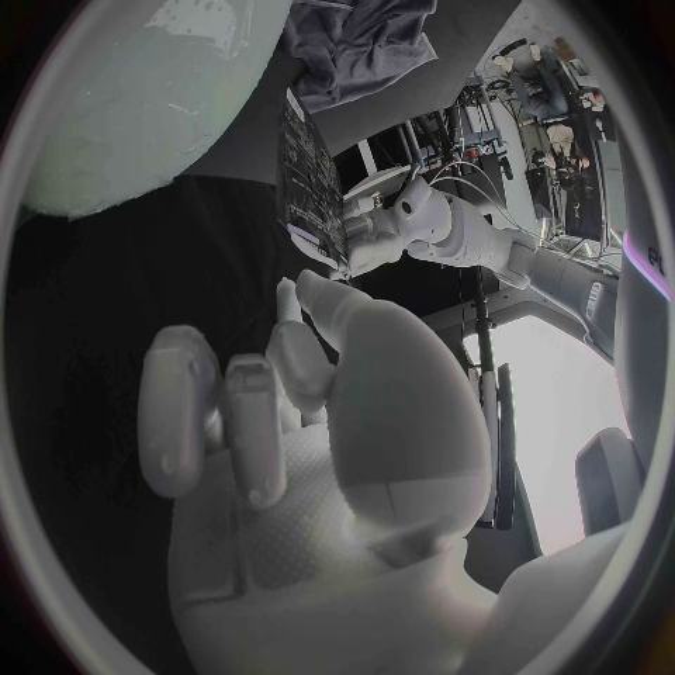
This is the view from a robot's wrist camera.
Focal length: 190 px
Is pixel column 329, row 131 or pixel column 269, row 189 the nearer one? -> Pixel column 329, row 131.
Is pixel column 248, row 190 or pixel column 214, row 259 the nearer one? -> Pixel column 214, row 259.
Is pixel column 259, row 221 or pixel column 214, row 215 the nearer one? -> Pixel column 214, row 215.
